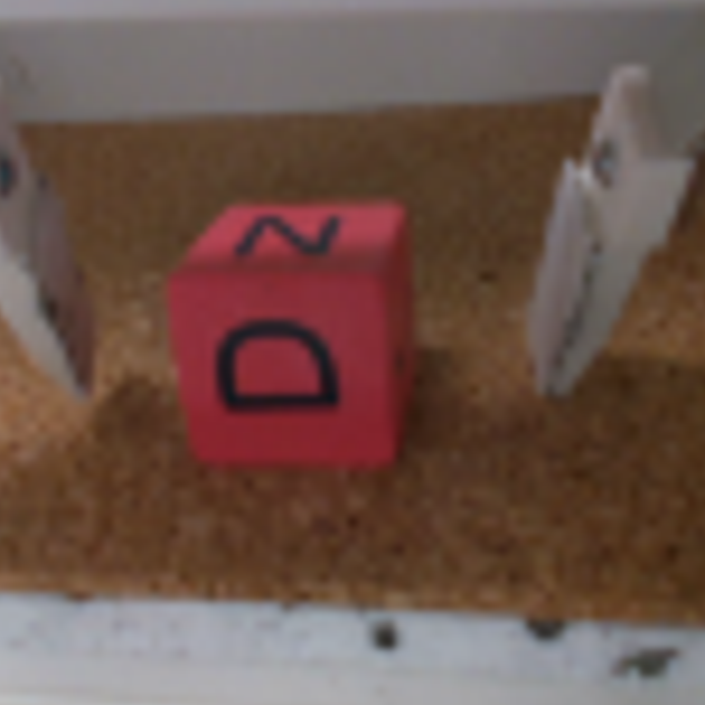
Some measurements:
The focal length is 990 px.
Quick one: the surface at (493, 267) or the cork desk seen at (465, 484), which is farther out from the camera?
The surface at (493, 267).
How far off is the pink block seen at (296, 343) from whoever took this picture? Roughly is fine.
~16 centimetres.
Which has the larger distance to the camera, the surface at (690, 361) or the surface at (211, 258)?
The surface at (690, 361).
